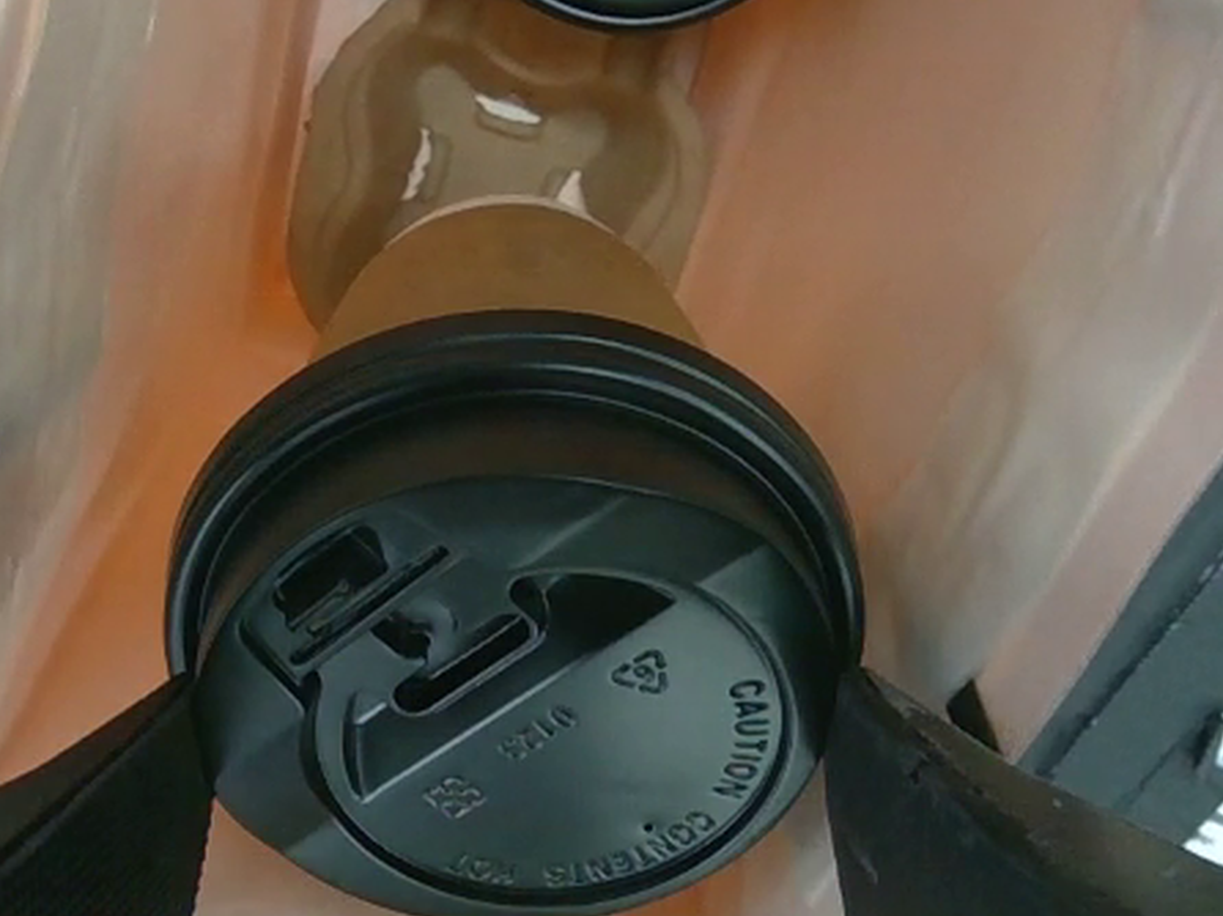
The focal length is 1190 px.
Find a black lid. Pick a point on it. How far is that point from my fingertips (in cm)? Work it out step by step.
Where the fingertips would meet: pixel (523, 700), depth: about 14.9 cm
Black lid: pixel (516, 615), depth: about 13.4 cm
Forward = object depth - fingertip depth = 13.4 - 14.9 = -1.5 cm
Right of the fingertips: about -0.1 cm
Down from the fingertips: about -1.1 cm
Total distance = sqrt(forward^2 + right^2 + down^2) = sqrt((-1.5)^2 + (-0.1)^2 + (-1.1)^2) = 1.9 cm
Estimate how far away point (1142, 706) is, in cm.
38.4
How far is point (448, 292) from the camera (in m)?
0.16
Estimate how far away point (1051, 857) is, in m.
0.09
